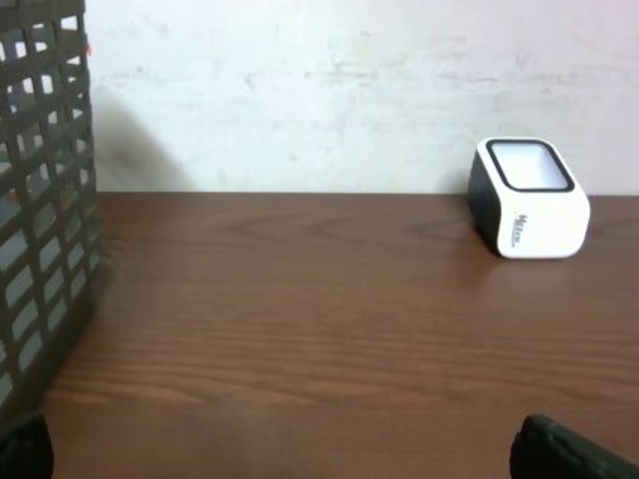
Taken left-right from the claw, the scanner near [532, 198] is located 23.9 cm to the right.
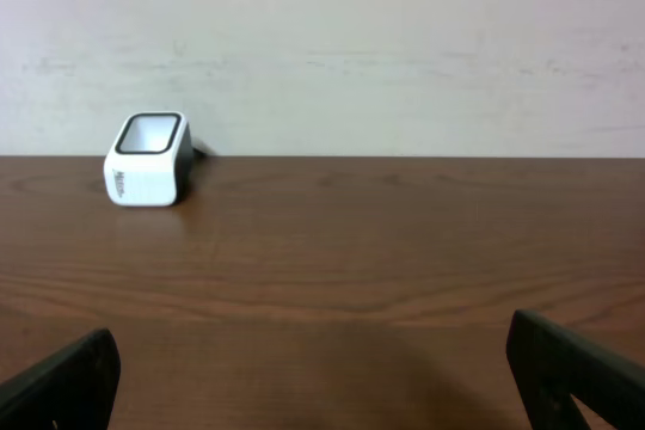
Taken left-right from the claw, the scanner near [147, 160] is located 18.5 cm to the left.
